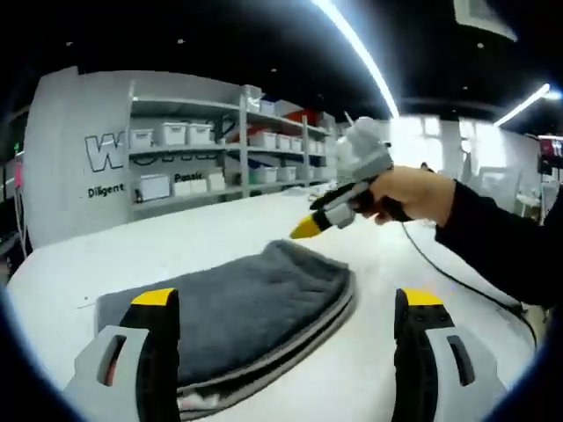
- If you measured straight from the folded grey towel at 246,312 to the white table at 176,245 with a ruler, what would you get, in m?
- approx 0.345m
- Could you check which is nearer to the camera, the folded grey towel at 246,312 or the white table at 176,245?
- The folded grey towel is closer to the camera.
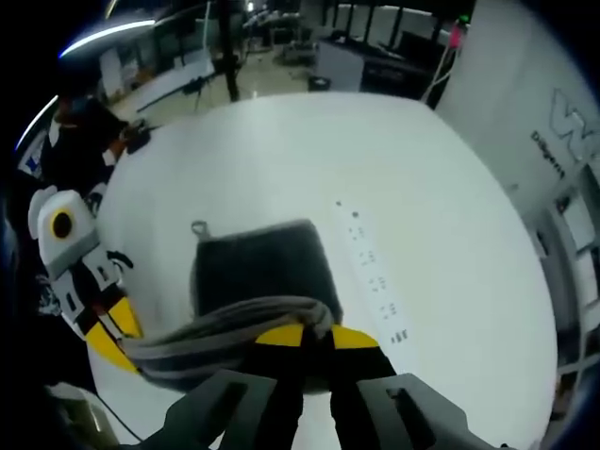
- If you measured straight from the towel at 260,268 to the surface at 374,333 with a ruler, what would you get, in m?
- approx 0.177m
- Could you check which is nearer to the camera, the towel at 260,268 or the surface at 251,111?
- The towel at 260,268 is closer to the camera.
